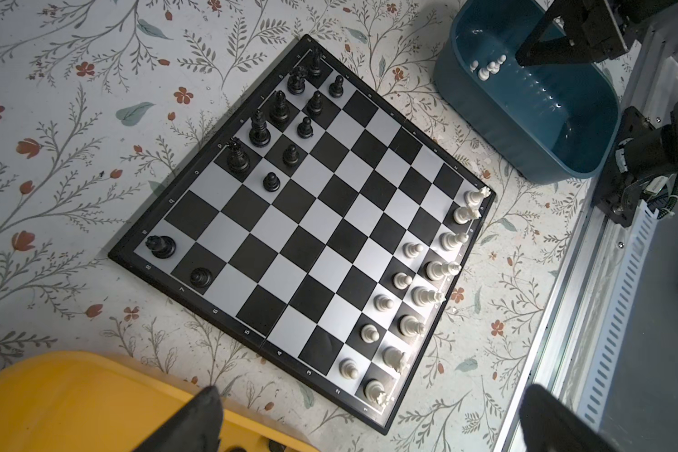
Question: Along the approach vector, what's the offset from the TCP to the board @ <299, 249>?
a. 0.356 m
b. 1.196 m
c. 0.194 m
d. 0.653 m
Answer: c

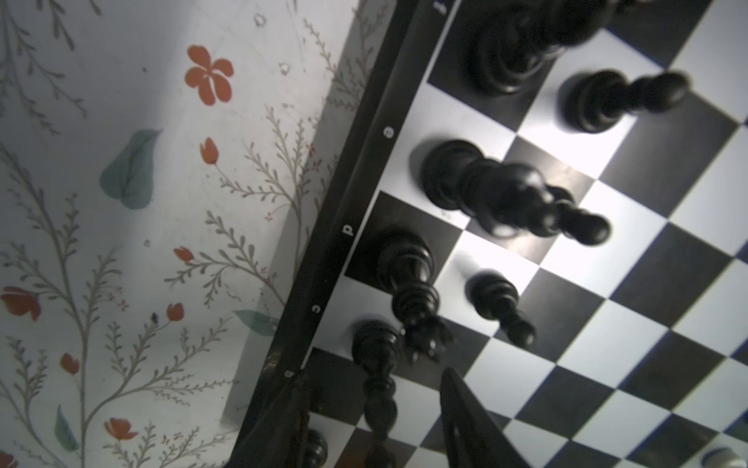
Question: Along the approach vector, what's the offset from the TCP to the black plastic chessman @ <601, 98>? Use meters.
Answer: 0.017 m.

